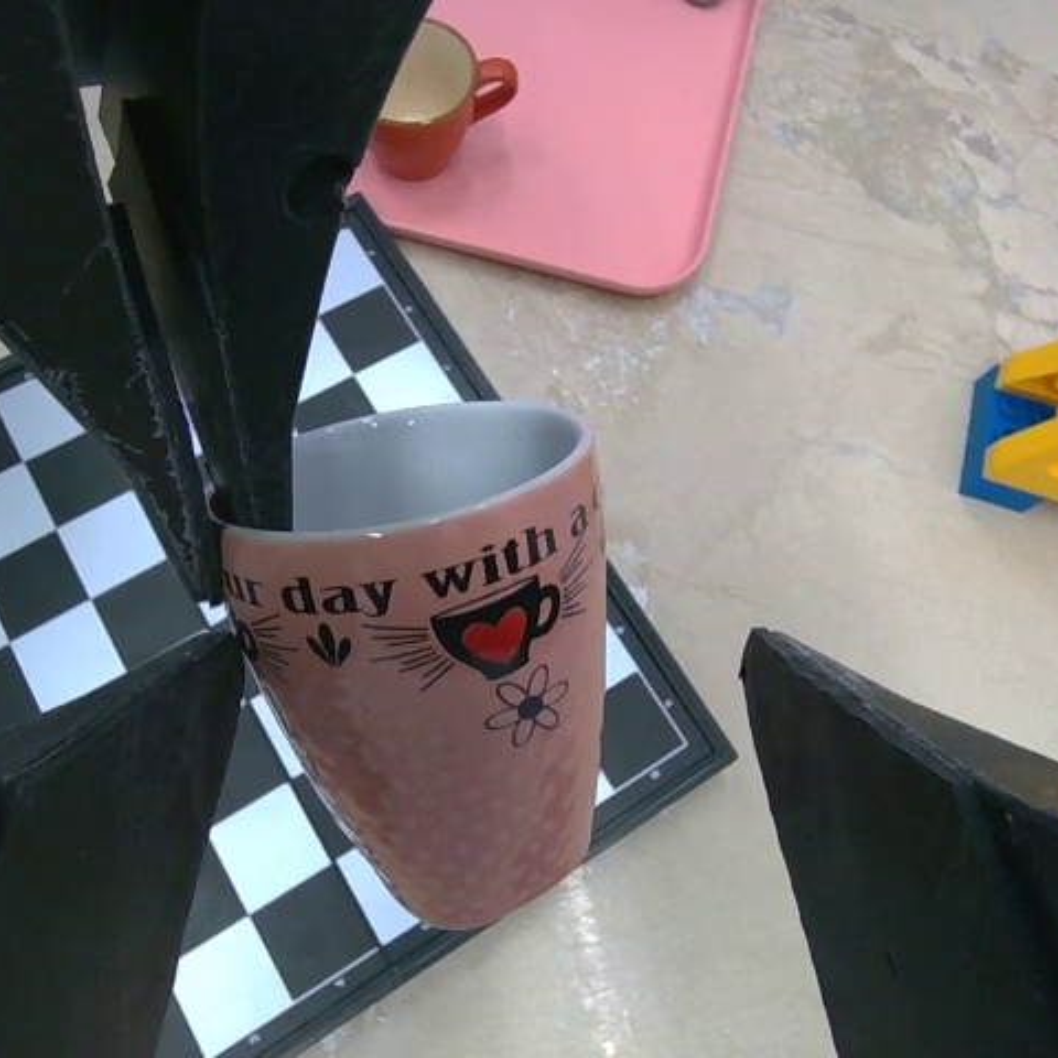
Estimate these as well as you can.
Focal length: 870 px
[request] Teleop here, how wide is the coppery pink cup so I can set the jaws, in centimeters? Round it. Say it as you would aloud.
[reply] Six centimetres
